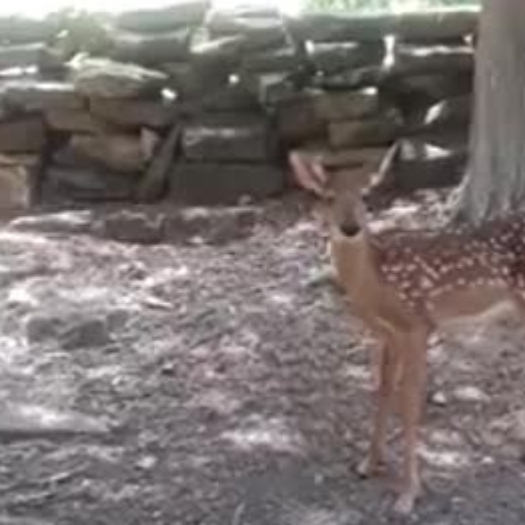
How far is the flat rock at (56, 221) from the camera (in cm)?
658.6
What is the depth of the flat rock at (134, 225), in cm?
653.1
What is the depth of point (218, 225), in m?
6.543
